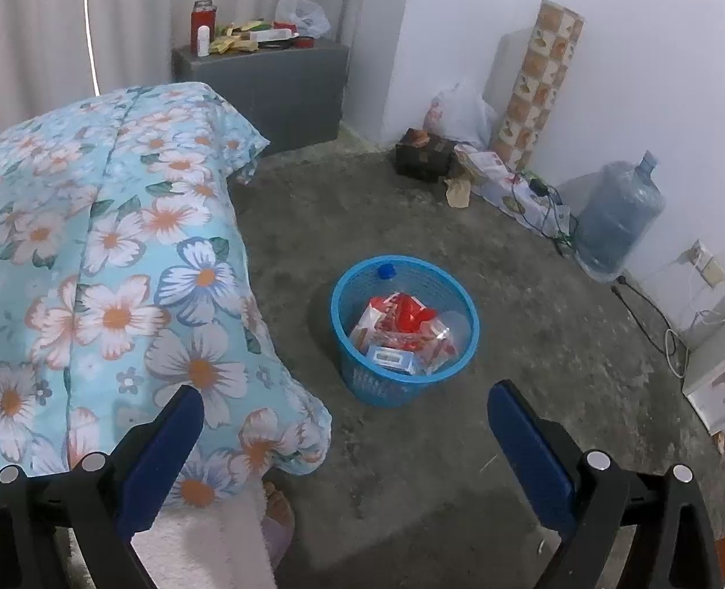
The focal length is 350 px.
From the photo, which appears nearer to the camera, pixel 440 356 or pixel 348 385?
pixel 440 356

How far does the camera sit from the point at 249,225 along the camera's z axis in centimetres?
96.3

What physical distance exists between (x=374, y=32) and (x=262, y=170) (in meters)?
0.682

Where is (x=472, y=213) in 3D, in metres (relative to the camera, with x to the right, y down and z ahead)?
(0.383, -0.280, 1.168)

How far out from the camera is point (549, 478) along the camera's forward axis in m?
0.068

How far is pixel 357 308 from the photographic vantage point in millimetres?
651

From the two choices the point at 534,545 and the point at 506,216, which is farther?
the point at 506,216

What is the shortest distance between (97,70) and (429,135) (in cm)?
122.0

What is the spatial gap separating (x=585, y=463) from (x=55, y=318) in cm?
28.5

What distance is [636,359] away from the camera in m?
0.880

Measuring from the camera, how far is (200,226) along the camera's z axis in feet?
0.841

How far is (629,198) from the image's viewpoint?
0.875 meters

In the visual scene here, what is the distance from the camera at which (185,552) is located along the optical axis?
14.5cm

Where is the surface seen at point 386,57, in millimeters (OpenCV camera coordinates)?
(97, -857, 1076)

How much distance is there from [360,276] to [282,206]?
52.7 cm

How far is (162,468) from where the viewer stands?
7.3 cm

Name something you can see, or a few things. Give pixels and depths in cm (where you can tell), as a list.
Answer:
- trash basket (404,336): 55.7 cm
- water jug (617,214)
